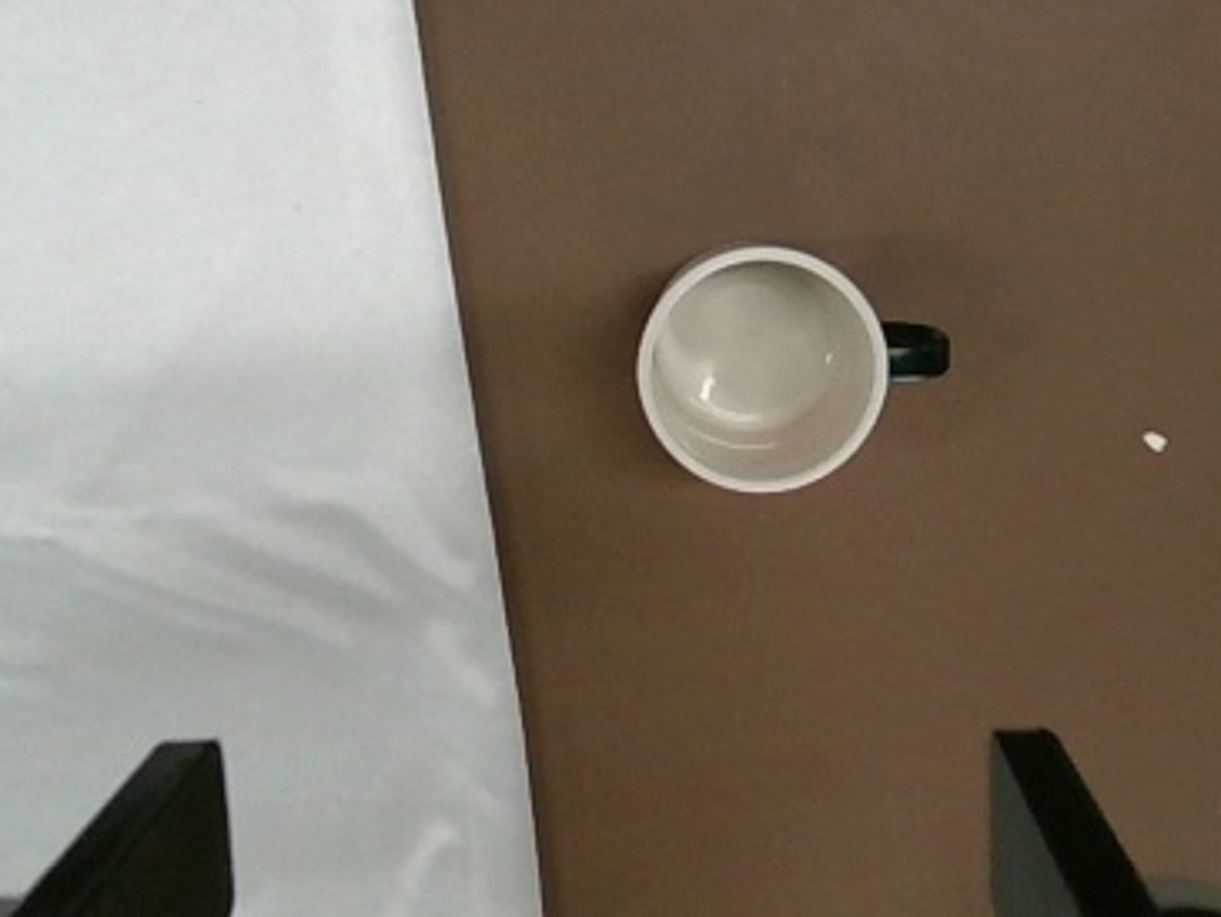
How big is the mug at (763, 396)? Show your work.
Real size ≈ 10.1 cm
Opposite edges: (712, 480), (840, 272)
Size in pixels = √((840 - 712)² + (480 - 272)²) = 244 px
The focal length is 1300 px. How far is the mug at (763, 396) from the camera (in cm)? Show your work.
Depth = focal length · real size / size in pixels = 1300 · 10.1 / 244 = 53.8 cm
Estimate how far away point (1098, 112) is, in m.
0.568
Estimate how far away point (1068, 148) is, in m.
0.570
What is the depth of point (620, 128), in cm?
56.5
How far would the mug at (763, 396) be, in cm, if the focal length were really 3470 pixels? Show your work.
Depth = focal length · real size / size in pixels = 3470 · 10.1 / 244 = 143.6 cm
